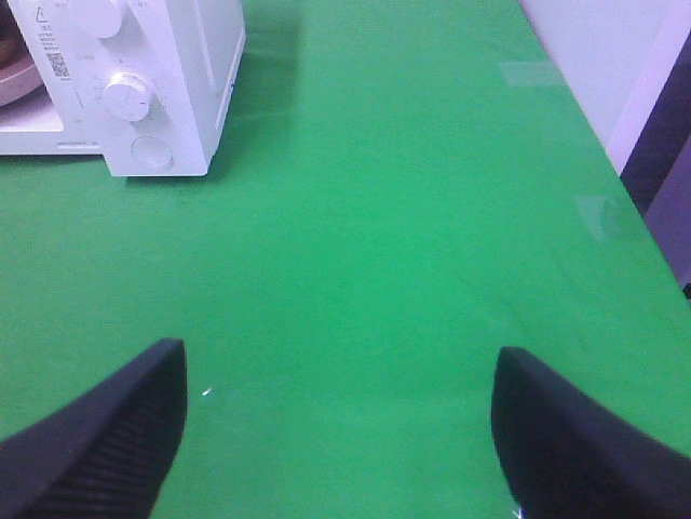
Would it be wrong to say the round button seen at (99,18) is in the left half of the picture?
No
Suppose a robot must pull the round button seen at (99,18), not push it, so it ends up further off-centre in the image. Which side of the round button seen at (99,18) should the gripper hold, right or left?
Left
